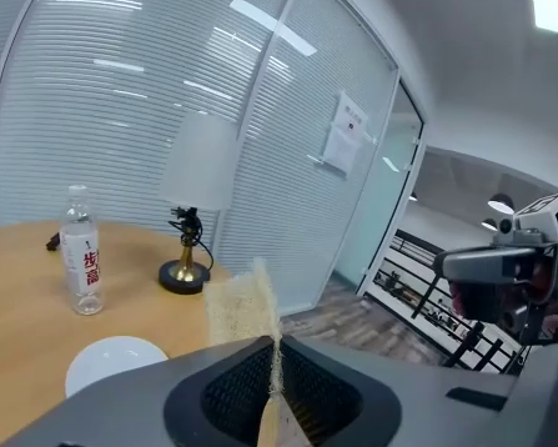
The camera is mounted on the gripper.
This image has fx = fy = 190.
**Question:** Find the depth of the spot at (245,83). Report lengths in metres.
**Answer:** 0.783

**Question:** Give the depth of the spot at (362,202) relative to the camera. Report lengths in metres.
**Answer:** 1.578

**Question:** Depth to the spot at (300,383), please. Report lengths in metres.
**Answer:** 0.076

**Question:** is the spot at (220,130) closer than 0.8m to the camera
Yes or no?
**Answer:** Yes

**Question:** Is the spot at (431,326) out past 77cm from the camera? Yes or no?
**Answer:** Yes

